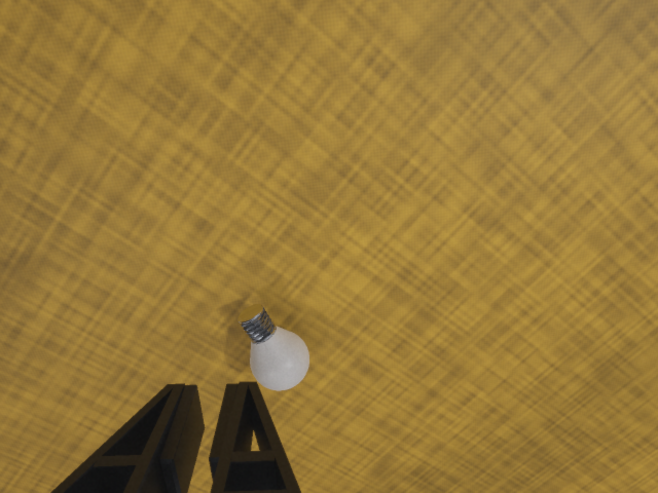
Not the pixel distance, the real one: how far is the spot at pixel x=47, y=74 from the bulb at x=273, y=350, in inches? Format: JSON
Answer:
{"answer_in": 5.1}
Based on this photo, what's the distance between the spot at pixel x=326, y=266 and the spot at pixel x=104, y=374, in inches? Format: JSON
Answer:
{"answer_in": 4.5}
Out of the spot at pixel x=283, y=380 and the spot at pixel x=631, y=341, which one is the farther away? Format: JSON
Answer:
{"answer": "spot at pixel x=631, y=341"}
